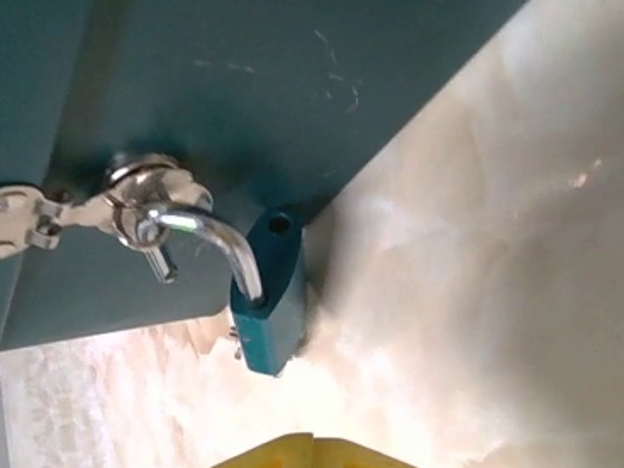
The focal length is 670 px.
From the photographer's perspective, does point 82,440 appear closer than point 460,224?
No

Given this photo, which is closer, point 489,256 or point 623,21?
point 623,21

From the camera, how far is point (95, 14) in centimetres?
7.0

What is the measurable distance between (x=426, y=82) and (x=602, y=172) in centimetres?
3.2

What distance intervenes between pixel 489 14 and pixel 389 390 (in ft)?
0.234

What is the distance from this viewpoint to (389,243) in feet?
0.409

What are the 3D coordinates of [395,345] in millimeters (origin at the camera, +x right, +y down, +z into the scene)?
(16, 21, 126)

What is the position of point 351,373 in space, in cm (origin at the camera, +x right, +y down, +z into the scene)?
(0.8, 2.9, 13.9)

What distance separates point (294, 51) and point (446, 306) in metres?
0.051

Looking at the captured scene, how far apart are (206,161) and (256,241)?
0.028 metres

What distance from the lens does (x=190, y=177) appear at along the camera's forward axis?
4.06 inches

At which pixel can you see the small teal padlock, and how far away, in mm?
[273, 300], 125 mm

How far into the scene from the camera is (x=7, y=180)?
0.088m

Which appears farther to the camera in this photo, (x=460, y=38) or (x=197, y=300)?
(x=197, y=300)

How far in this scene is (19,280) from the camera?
12.0 cm

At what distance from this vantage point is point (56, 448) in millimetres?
421

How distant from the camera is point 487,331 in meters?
0.106

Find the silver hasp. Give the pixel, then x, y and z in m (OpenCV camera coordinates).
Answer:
[0,222], at (-0.043, -0.002, 0.093)

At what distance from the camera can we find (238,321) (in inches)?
4.91
